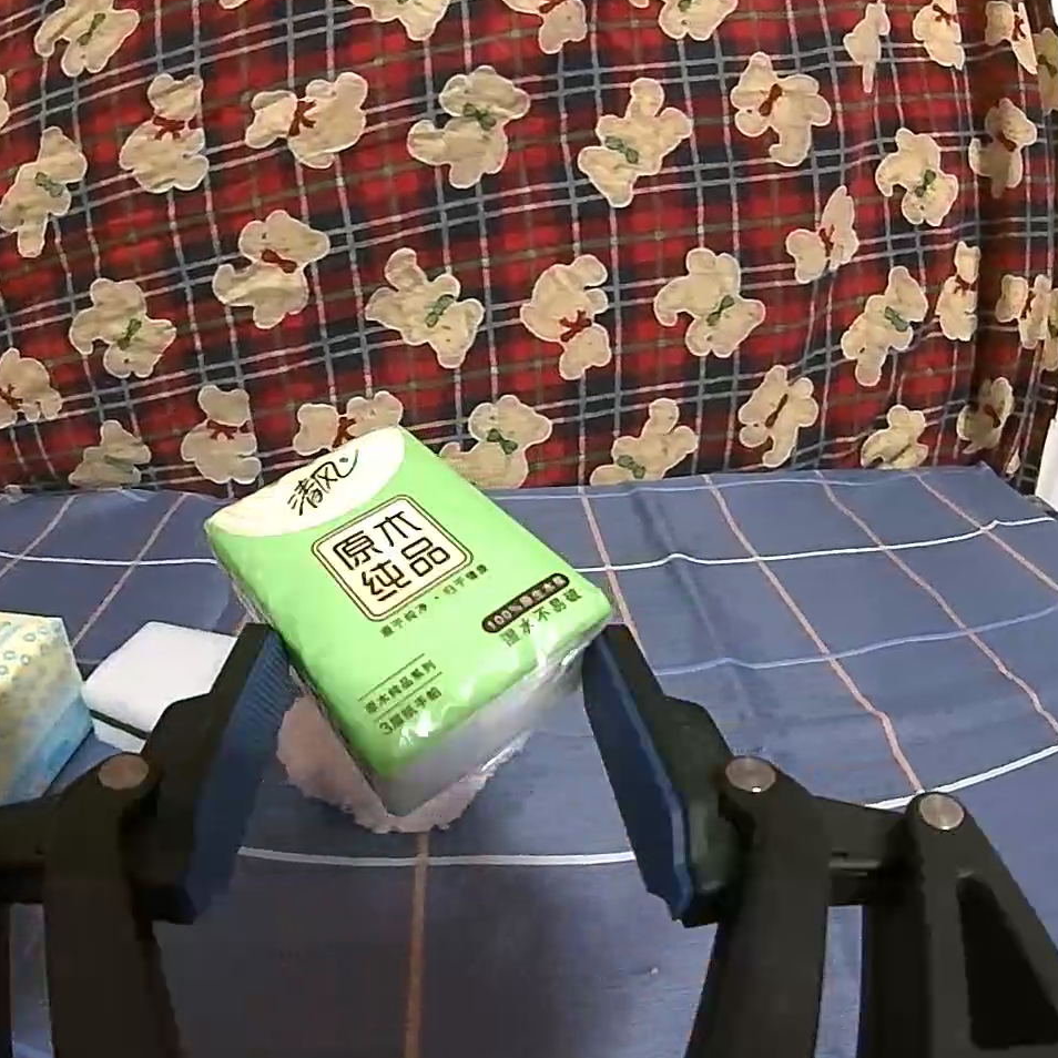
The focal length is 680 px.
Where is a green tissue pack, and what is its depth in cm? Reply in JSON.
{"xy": [433, 628], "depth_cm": 10.9}
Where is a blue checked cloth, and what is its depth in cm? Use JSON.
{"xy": [888, 632], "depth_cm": 26.7}
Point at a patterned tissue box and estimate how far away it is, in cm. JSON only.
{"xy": [8, 713], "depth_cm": 18.3}
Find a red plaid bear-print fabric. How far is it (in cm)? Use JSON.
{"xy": [174, 92], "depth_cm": 34.9}
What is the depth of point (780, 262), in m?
0.392
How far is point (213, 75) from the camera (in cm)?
34.7
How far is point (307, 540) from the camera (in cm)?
12.4
